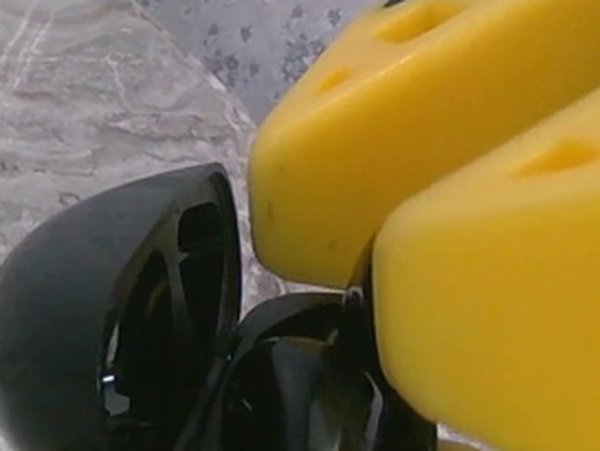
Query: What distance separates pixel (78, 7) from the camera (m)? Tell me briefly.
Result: Pixel (78, 7) is at a depth of 0.641 meters.
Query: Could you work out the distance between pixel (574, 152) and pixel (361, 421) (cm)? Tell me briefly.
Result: From pixel (574, 152) to pixel (361, 421) it is 2.5 centimeters.
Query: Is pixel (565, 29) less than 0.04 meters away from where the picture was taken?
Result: no
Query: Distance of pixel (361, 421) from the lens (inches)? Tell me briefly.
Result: The camera is separated from pixel (361, 421) by 2.6 inches.
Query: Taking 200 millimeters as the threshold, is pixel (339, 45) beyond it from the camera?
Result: no
